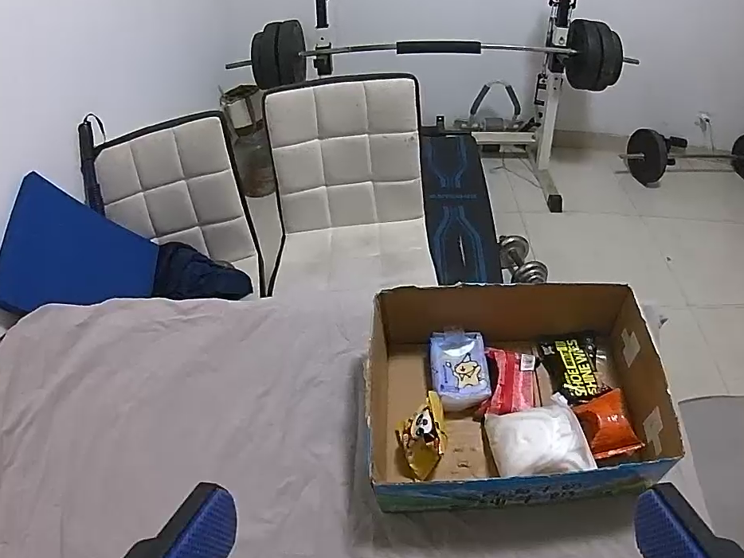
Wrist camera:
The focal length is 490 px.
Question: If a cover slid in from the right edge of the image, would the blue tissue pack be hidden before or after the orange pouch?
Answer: After.

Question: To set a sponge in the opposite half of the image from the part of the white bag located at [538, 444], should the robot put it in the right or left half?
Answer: Left.

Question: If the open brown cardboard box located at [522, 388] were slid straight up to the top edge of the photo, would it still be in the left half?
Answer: No.

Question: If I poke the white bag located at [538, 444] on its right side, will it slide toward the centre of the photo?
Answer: Yes.

